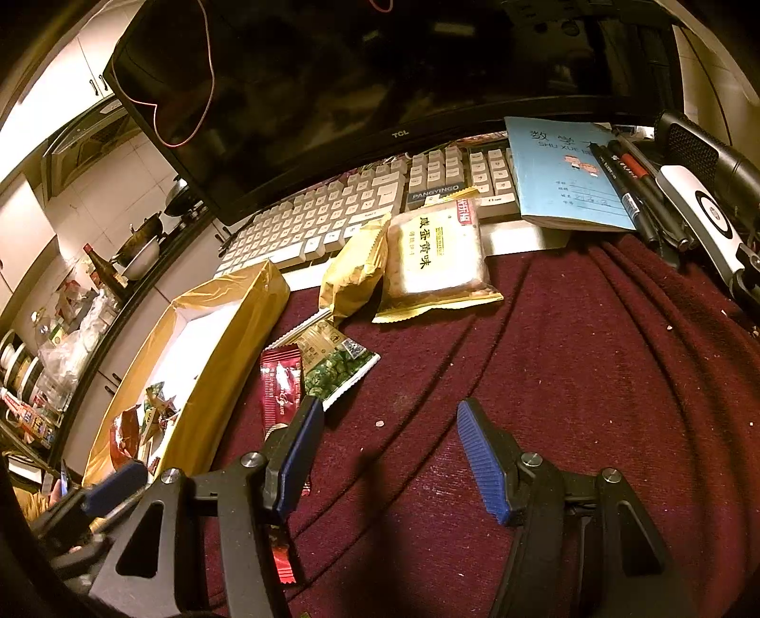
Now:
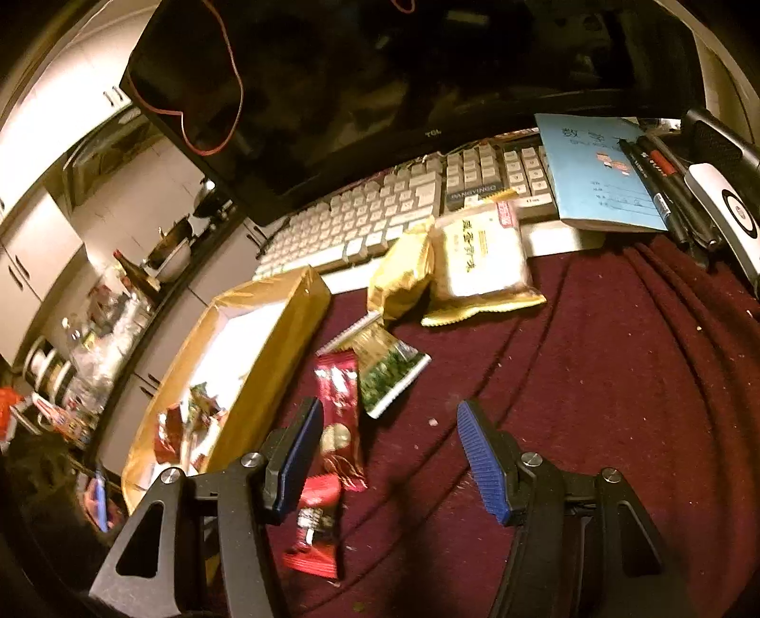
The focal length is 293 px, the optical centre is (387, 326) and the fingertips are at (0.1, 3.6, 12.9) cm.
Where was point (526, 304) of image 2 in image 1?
[481, 301]
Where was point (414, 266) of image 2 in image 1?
[365, 261]
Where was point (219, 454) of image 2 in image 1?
[174, 456]
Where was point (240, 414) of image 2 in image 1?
[193, 415]
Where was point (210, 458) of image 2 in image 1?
[164, 461]
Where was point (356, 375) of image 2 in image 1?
[300, 372]
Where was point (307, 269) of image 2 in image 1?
[266, 265]
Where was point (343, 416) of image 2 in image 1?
[286, 415]
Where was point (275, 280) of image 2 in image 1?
[234, 278]
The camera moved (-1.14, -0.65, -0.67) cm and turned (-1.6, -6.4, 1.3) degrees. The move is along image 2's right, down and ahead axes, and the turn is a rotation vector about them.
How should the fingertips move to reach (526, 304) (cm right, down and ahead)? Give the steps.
Same point in image 1: (481, 301)
Lens distortion: too large to triangulate
Depth by eye ≈ 16.2 cm
Right of the camera ≈ 8.3 cm
Down from the camera ≈ -1.4 cm
From the fingertips = (right, down, depth) − fingertips = (8.3, -1.4, 16.2) − (0.1, 3.6, 12.9) = (8.2, -5.0, 3.3) cm
Is that point where the fingertips would close? no
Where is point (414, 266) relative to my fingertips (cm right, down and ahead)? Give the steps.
Same point in image 1: (365, 261)
Lens distortion: small
Corrected for the turn = (365, 261) rotated by (1.6, 6.4, -1.3) degrees = (396, 253)
Disparity in x = 396 − 414 = -18 px
Pixels from centre = 396 − 387 = 9 px
Depth = (focal length × move right − pixels from centre × move ahead) / disparity = (293 × (-1.14) − 9 × (-0.67)) / (-18) = (-334.02 − (-6.03)) / (-18) = -327.99 / (-18) = 18.2 cm
Right of the camera = (x − centre x) × depth / focal length = (414 − 387) × 18.2 / 293 = 1.7 cm
Down from the camera = (y − centre y) × depth / focal length = (266 − 326) × 18.2 / 293 = -3.7 cm
From the fingertips = (right, down, depth) − fingertips = (1.7, -3.7, 18.2) − (0.1, 3.6, 12.9) = (1.6, -7.3, 5.3) cm
Is that point where the fingertips would close? no
